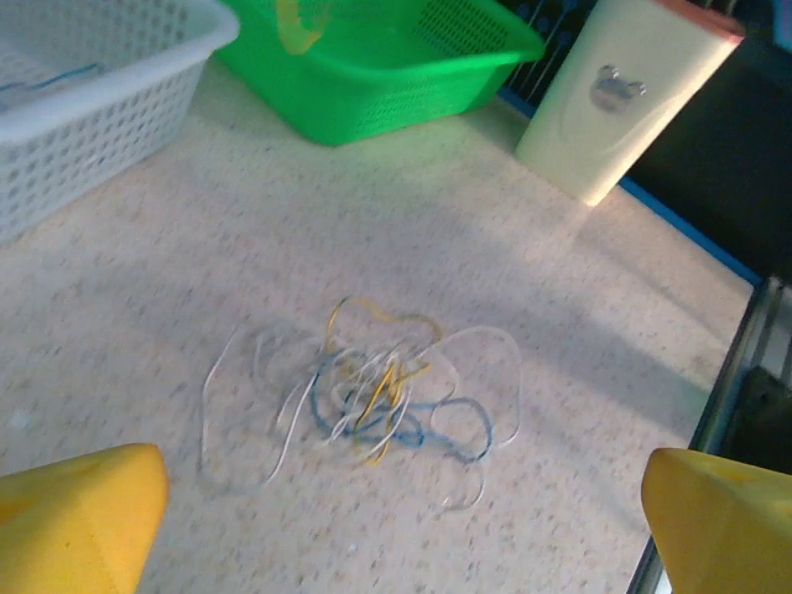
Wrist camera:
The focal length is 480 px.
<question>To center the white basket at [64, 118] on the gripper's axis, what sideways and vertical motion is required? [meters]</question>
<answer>0.160 meters left, then 0.046 meters up.</answer>
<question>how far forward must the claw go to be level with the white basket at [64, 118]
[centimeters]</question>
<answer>16.8 centimeters.</answer>
